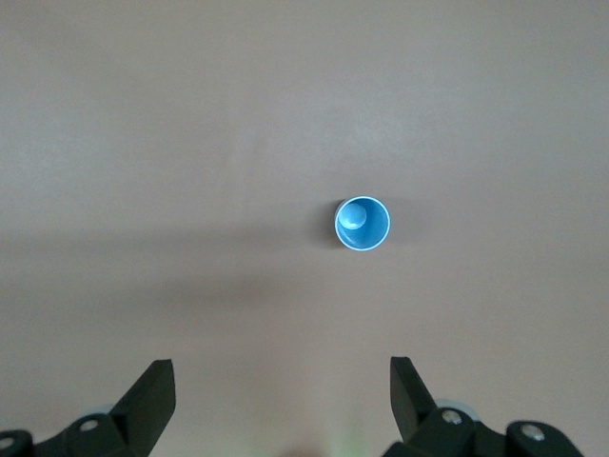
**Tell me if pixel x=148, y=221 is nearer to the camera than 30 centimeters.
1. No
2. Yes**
1

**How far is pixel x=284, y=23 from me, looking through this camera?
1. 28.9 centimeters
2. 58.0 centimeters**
2

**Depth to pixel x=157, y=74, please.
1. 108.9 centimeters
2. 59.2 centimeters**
2

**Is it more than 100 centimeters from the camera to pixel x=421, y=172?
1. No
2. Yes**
1

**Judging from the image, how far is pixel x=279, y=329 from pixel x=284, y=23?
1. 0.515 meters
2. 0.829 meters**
1

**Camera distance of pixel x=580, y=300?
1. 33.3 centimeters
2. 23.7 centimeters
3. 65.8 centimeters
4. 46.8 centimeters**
3

